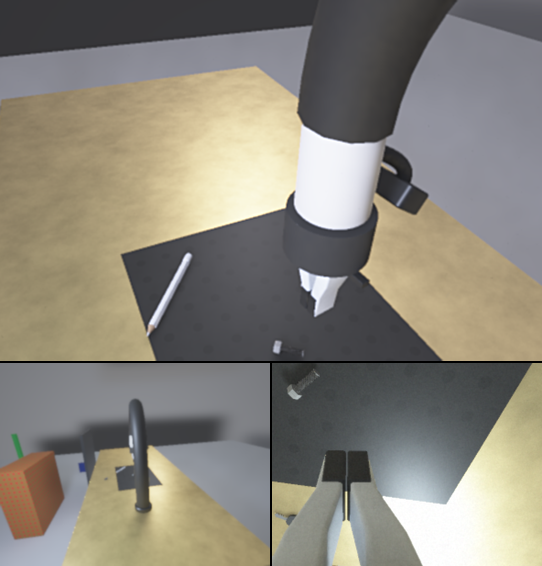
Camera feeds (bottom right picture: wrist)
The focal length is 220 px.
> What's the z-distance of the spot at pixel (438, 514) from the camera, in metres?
0.347 metres
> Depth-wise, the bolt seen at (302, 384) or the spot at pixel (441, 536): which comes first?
the bolt seen at (302, 384)
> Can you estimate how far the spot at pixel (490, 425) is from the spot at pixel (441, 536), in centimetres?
19.7 centimetres
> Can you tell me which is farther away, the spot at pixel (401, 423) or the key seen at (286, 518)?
the key seen at (286, 518)
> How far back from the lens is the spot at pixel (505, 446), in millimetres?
288 millimetres
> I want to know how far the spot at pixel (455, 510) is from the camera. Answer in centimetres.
34.6 centimetres
